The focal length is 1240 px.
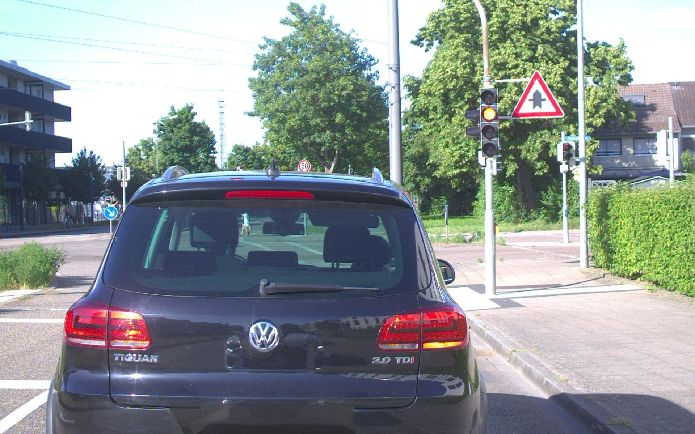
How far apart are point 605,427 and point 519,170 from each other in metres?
41.8

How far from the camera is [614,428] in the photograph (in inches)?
313

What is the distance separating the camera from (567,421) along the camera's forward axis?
904 centimetres

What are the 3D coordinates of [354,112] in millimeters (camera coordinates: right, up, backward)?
(533, 5422, -67390)

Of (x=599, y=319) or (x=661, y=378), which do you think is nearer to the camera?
(x=661, y=378)

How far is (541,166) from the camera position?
2112 inches

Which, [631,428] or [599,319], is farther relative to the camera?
[599,319]

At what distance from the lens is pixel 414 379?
4.68 metres

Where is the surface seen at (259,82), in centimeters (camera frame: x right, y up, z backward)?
(-483, 731, -7017)

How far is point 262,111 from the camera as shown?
70.0 m

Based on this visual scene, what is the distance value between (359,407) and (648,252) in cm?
1588

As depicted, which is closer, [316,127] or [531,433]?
[531,433]

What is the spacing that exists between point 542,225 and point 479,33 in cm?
817

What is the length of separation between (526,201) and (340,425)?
50.2 m

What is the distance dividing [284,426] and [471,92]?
47346 mm

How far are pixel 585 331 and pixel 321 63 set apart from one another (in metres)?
53.3

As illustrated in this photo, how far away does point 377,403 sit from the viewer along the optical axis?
183 inches

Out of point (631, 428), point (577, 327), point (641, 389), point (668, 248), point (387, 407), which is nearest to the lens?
point (387, 407)

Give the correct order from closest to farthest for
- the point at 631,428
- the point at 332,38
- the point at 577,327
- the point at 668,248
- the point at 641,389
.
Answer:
1. the point at 631,428
2. the point at 641,389
3. the point at 577,327
4. the point at 668,248
5. the point at 332,38

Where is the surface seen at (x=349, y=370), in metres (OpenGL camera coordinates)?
(0.02, -0.59, -4.67)

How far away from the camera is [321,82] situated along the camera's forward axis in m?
66.4

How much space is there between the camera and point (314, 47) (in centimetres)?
6911

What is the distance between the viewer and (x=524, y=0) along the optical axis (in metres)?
50.0
